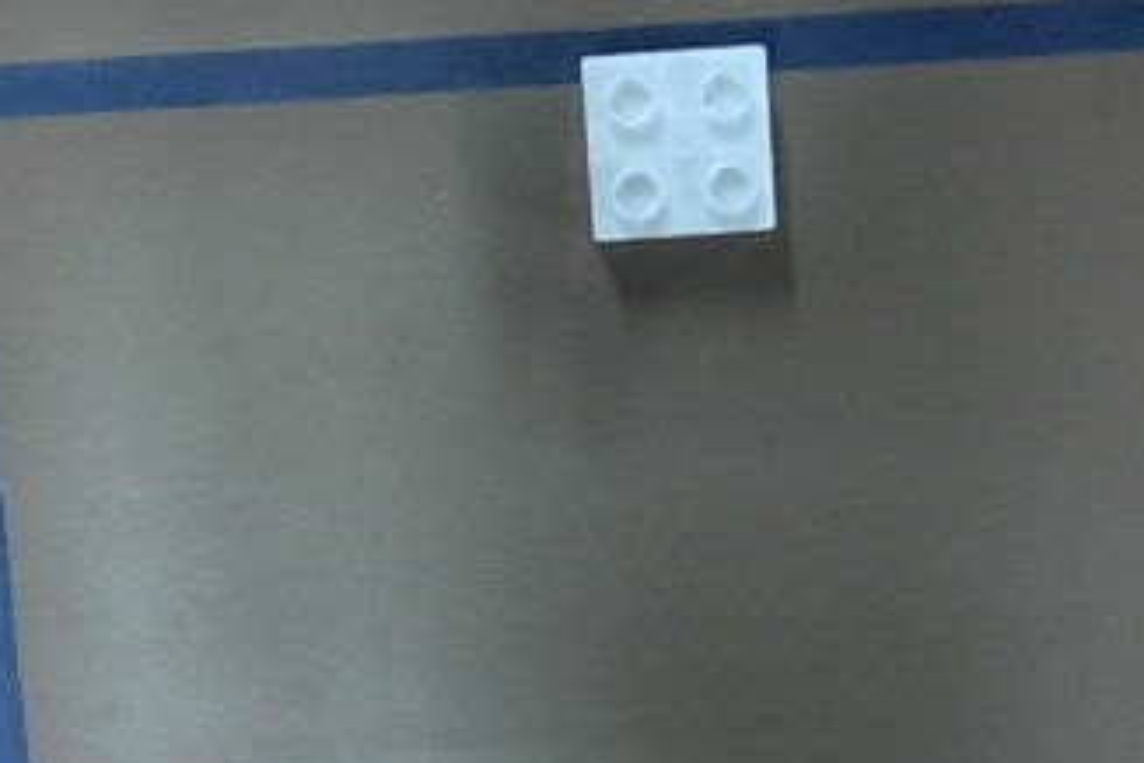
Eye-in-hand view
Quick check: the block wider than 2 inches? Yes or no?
no

